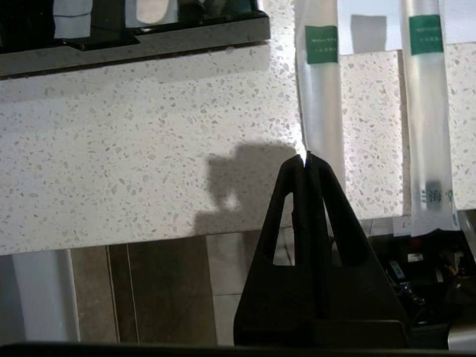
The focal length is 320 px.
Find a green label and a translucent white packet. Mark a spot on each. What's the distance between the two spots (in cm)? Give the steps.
Green label: pixel (320, 35), depth ≈ 23.8 cm
Translucent white packet: pixel (422, 35), depth ≈ 23.4 cm
Gap in the image plane ≈ 7.4 cm
Depth gap = 23.8 - 23.4 = 0.4 cm
Distance = sqrt(gap in the image plane^2 + depth gap^2) = sqrt(7.4^2 + 0.4^2) = 7.4 cm
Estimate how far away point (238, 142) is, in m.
0.252
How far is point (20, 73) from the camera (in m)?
0.243
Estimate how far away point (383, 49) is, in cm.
24.9
